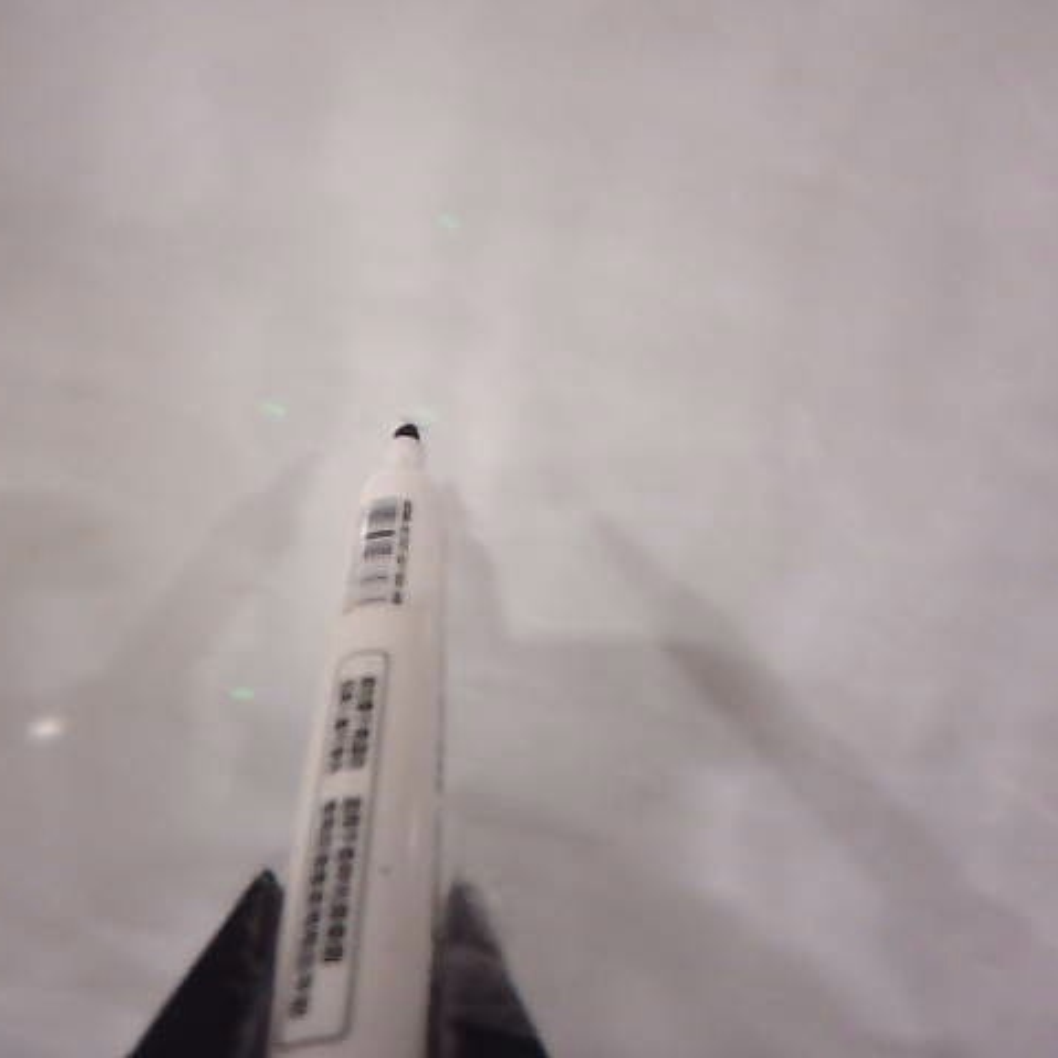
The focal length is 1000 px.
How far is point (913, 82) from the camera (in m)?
0.171
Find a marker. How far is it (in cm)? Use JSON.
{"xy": [365, 869], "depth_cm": 9.5}
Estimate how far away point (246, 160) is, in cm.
21.1
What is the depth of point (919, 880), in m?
0.213
